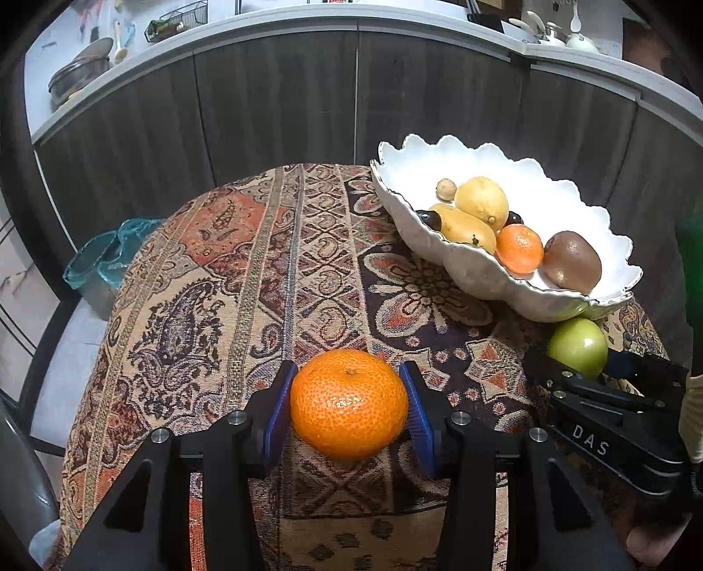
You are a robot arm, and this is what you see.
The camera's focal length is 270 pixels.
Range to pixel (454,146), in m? The camera is separated from pixel (454,146) by 0.291 m.
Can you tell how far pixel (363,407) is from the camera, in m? Along the camera's viewing axis, pixel (363,407) is 0.087 m out.
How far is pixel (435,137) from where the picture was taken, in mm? In this image, the depth of pixel (435,137) is roughly 591 mm.
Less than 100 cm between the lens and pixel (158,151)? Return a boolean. true
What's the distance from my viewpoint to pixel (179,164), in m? Seen from the camera, pixel (179,164) lies at a depth of 0.591 m.
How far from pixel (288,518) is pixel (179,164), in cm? The actual distance between pixel (179,164) and pixel (288,518) is close to 83.0 cm.
